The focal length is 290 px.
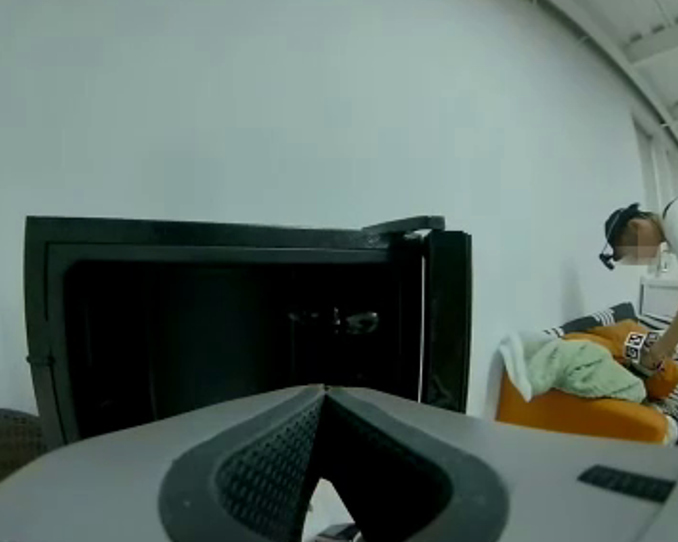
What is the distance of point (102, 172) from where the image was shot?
57.9 centimetres

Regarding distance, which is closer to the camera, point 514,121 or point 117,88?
point 117,88

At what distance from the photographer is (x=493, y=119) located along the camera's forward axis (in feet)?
3.502

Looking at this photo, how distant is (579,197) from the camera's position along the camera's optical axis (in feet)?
4.504

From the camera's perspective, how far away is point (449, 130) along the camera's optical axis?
97.6cm

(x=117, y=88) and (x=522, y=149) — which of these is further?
(x=522, y=149)

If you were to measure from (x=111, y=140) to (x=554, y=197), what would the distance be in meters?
1.823

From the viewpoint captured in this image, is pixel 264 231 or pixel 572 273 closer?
pixel 264 231

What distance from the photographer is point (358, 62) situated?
2.703 ft

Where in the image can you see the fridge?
(222, 313)

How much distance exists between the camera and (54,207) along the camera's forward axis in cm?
53.6

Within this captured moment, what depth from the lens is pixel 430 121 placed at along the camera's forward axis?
3.086 ft

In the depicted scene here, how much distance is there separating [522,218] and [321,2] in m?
1.181

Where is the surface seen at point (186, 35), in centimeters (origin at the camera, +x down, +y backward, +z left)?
(-68.7, -61.8, 44.1)

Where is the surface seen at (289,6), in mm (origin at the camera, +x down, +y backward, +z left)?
(-871, -721, 153)

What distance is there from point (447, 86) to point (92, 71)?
1.212 meters

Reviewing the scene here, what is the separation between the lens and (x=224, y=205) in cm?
71.0

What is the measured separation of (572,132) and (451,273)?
183.3 cm
